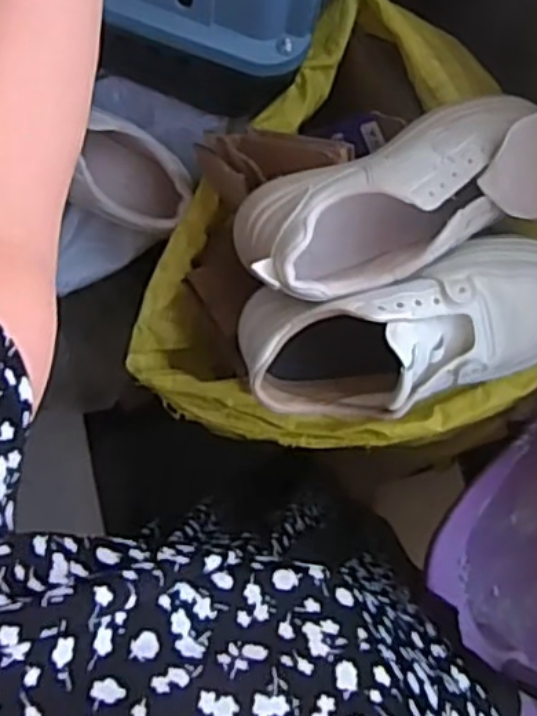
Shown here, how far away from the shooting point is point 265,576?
0.340 metres

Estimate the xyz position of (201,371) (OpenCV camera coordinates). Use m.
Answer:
(-0.054, 0.008, 0.693)

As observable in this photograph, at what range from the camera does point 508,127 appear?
51.2 centimetres

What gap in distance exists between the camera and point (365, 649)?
33.5cm

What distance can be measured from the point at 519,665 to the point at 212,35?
1.793ft

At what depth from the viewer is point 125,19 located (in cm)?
59.5

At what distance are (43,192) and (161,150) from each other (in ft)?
1.158

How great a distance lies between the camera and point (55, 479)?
138.2 centimetres

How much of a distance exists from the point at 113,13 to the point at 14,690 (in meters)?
0.498

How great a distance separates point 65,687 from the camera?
25.4 cm

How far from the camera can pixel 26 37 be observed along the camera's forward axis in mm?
348

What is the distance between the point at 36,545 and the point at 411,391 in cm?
28.5

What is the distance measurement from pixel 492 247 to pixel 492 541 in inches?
13.01

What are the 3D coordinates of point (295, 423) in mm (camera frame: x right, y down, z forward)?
(24, 49, 636)

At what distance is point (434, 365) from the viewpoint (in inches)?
20.81

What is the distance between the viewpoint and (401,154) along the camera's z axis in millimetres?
507

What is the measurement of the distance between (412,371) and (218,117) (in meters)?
0.389

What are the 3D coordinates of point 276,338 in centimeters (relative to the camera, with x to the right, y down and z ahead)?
(0.7, -1.5, 52.7)
